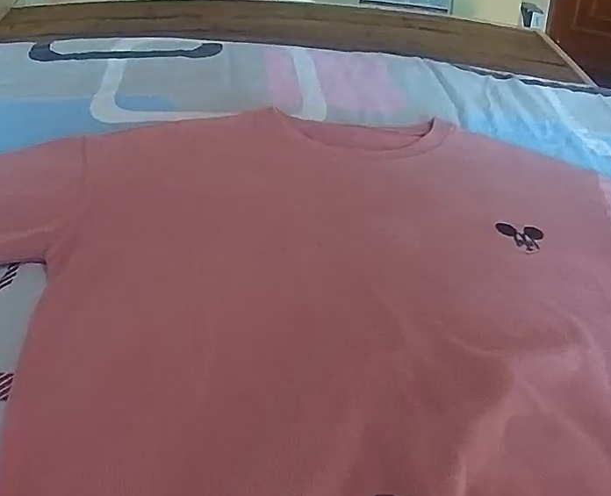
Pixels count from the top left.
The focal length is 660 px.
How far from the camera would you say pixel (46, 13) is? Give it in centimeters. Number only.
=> 205.8
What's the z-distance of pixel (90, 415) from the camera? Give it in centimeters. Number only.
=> 35.2
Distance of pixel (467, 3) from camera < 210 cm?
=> No
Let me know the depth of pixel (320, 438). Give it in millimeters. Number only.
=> 359
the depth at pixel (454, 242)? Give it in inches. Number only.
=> 20.7
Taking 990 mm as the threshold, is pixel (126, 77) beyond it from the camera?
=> No
